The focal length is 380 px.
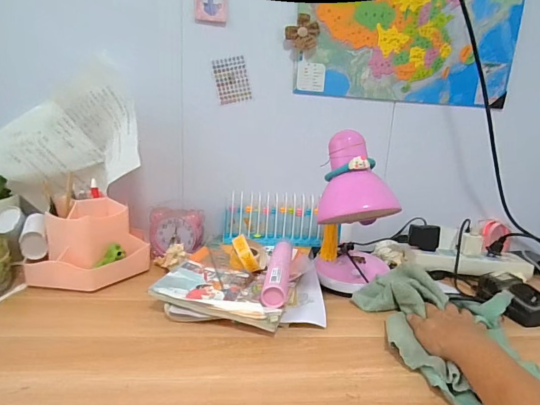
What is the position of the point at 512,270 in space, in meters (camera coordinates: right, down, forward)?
(0.441, 0.123, 0.650)

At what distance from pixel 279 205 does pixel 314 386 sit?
36.3cm

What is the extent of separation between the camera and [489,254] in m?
0.69

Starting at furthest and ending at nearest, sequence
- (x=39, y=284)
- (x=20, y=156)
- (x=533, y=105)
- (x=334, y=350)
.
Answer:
(x=533, y=105)
(x=20, y=156)
(x=39, y=284)
(x=334, y=350)

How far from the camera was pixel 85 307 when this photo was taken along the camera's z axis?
1.896 feet

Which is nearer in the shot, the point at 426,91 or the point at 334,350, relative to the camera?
the point at 334,350

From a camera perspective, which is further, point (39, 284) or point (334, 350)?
point (39, 284)

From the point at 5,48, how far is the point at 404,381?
90.6cm

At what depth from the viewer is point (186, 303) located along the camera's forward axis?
51.7 cm

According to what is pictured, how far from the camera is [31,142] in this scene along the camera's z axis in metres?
0.69

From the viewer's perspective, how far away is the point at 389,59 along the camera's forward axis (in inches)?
26.82

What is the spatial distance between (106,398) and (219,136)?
1.528 feet

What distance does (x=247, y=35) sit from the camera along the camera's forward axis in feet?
2.21

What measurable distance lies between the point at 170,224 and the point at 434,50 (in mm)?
594

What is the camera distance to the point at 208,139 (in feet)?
2.39

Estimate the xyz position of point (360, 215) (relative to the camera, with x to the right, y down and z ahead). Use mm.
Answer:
(121, 17, 487)

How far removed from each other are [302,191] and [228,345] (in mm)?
332

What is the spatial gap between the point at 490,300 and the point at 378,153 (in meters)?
0.34

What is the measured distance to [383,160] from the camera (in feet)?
2.42

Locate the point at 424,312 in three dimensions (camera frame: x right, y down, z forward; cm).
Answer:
(22.2, 15.8, 52.3)

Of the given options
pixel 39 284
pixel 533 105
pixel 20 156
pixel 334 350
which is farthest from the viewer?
pixel 533 105

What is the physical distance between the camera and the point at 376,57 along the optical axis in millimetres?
680

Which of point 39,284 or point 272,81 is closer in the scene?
point 39,284
